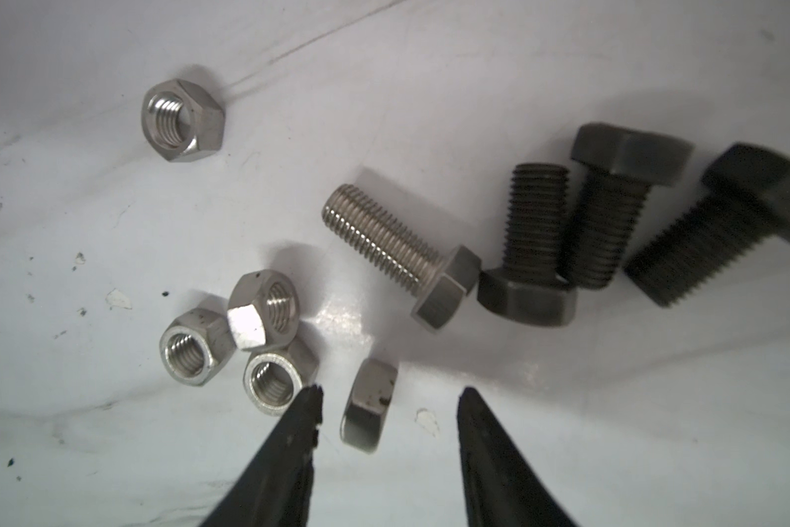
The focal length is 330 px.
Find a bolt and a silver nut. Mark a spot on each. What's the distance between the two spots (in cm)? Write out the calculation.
Bolt: pixel (438, 278), depth ~ 9.0 cm
Silver nut: pixel (197, 347), depth ~ 13.1 cm
Difference in the image plane ~ 9.4 cm
Depth difference = 13.1 - 9.0 = 4.1 cm
Distance = sqrt(difference in the image plane**2 + depth difference**2) = sqrt(9.4**2 + 4.1**2) = 10.3 cm
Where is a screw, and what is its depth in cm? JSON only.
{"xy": [630, 159], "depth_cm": 7.6}
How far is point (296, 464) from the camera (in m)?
0.07
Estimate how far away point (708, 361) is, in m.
0.10
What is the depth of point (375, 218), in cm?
10.2
